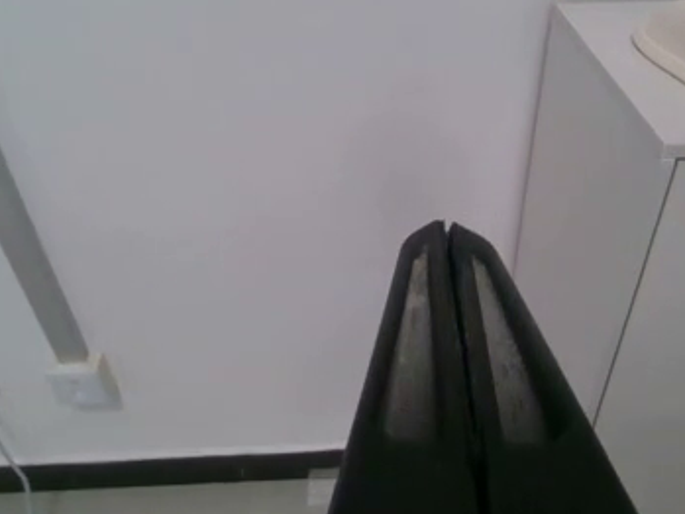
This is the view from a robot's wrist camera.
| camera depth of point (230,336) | 28.9 inches |
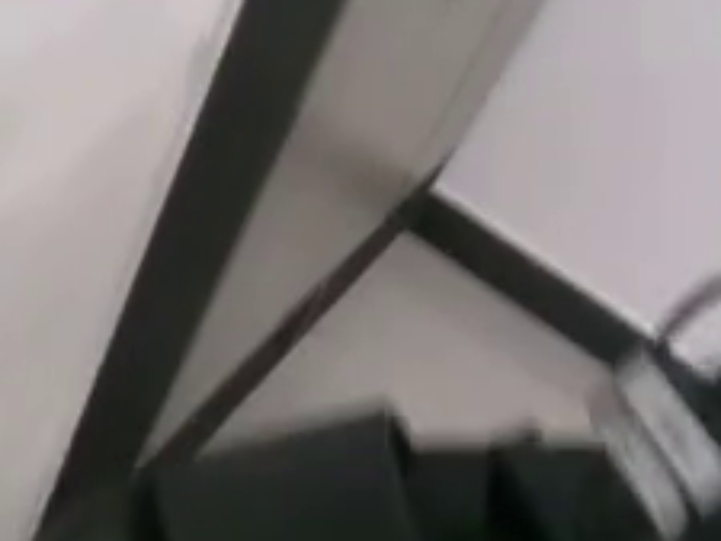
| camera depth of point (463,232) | 45.6 inches |
